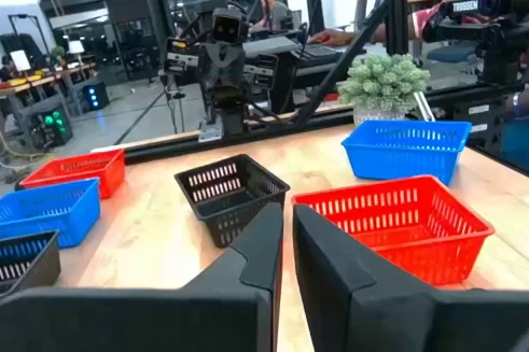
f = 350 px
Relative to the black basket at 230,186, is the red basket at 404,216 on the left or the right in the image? Right
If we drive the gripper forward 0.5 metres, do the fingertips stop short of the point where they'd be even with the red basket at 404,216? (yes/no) No
